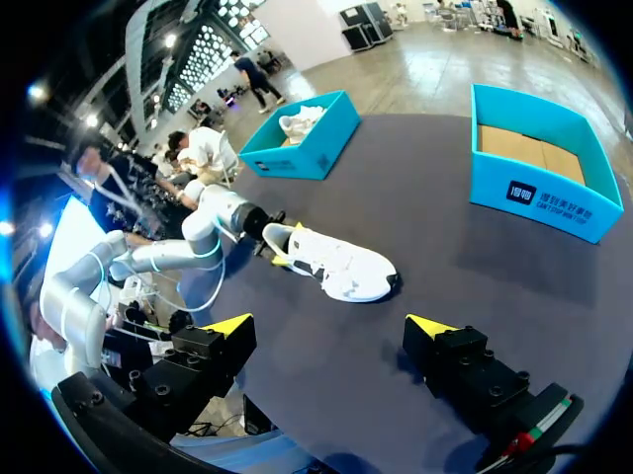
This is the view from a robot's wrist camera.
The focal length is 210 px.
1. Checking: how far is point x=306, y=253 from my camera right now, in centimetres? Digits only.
39.0
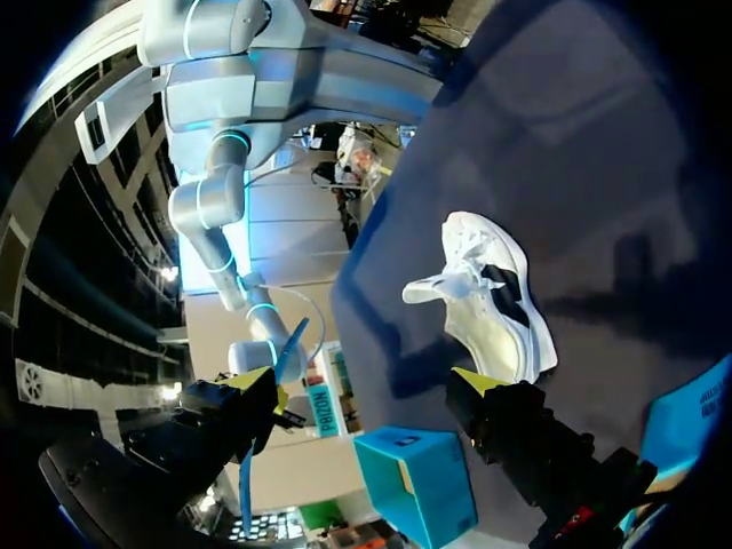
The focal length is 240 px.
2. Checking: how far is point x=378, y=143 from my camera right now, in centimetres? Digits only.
211.4
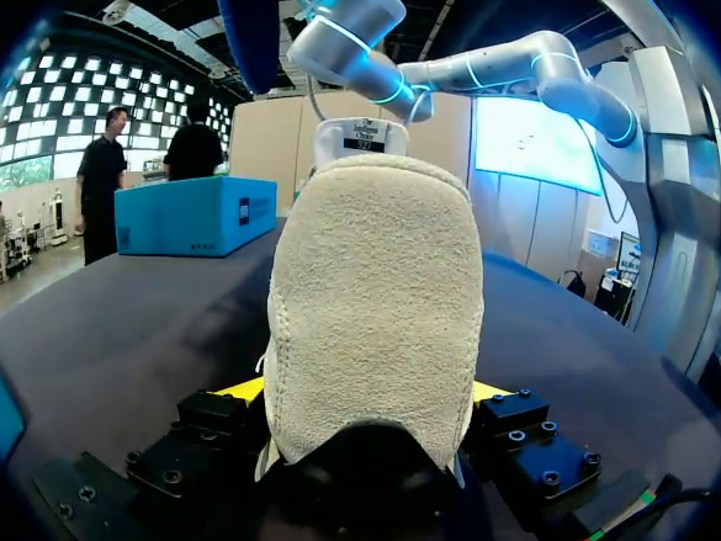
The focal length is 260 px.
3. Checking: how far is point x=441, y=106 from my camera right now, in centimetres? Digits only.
187.9
